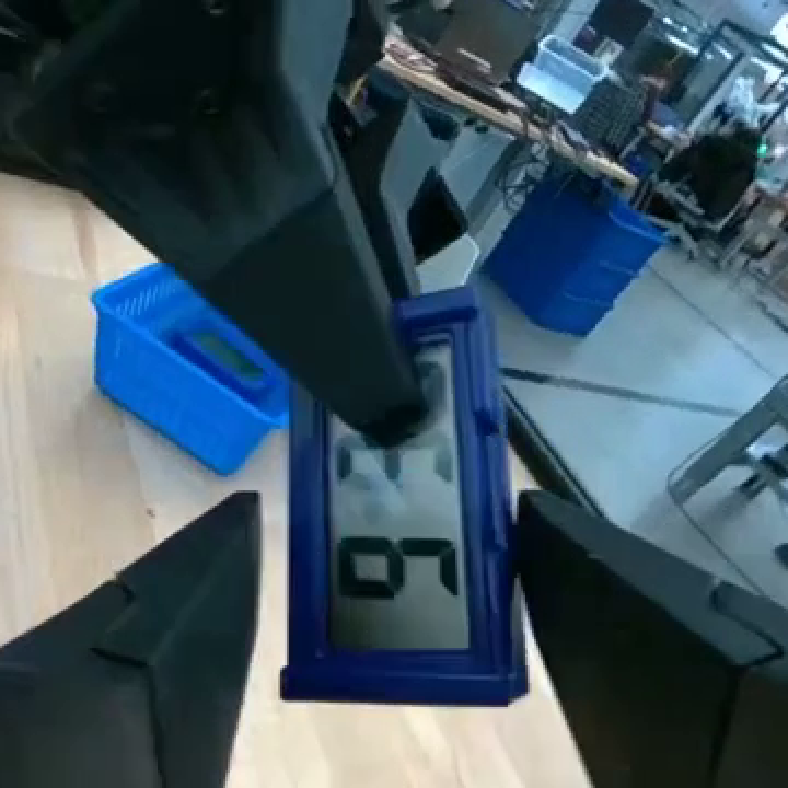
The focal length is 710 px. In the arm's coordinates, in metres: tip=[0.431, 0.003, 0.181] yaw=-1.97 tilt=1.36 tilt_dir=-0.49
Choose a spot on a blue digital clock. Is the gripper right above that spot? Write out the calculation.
Blue digital clock: pixel (406, 635)
Where the gripper would land: (387, 517)
Error right in the picture ≈ 0.005 m
Error up in the picture ≈ -0.016 m
Picture right, in the arm's axes = (cos(yaw), sin(yaw)) = (cos(-1.97), sin(-1.97)) = (-0.389, -0.921)
Picture up, in the arm's axes = (-sin(yaw), cos(yaw)) = (0.921, -0.389)
Move = error right × picture right + error up × picture up = 0.005 × (-0.389, -0.921) + (-0.016) × (0.921, -0.389) = (-0.017, 0.002) m
Goal = tip + move = (0.431, 0.003) + (-0.017, 0.002) = (0.414, 0.005) m
Distance to move = √((-0.017)² + 0.002²) = 0.017 m
Lined up (within 0.02 m)? 0.017 < 0.02, so yes
